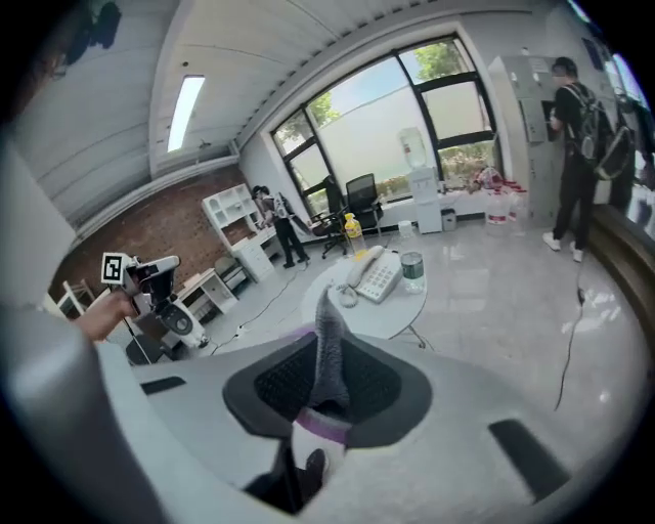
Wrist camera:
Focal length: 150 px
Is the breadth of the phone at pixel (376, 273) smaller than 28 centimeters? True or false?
True

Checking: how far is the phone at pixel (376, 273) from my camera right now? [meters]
0.548 meters

